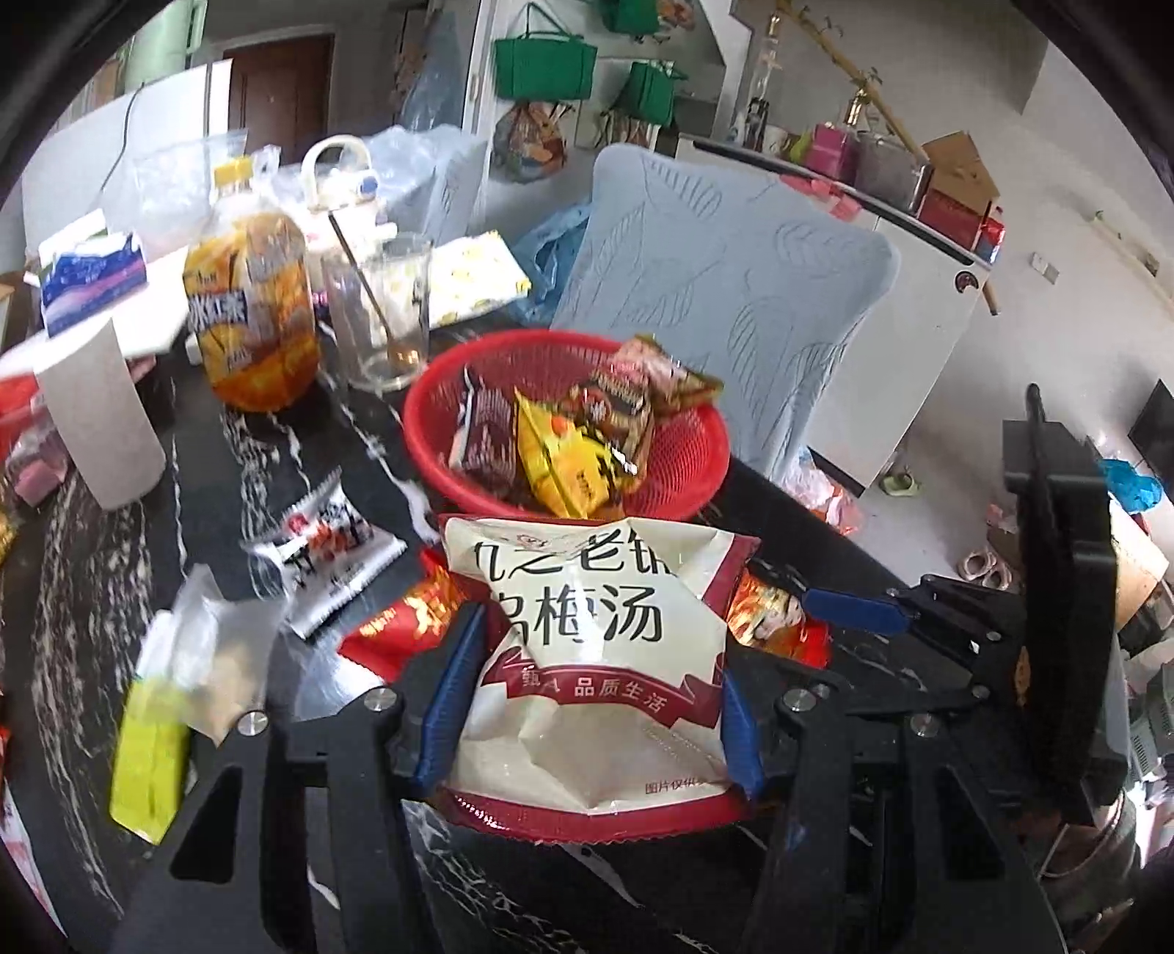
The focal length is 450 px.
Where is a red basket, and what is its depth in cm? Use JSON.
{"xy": [536, 362], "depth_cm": 30.3}
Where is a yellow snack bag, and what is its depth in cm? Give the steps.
Pixel: (569, 468)
Endpoints: (517, 435), (608, 500)
Span in the image = sqrt((608 - 517)^2 + (500 - 435)^2) = 112 px
Real span: about 5.7 cm
Depth = focal length * real span / span in the image = 450 * 5.7 / 112 = 22.9 cm
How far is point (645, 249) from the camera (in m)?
0.551
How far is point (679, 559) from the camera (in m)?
0.112
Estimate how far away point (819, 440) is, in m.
1.530
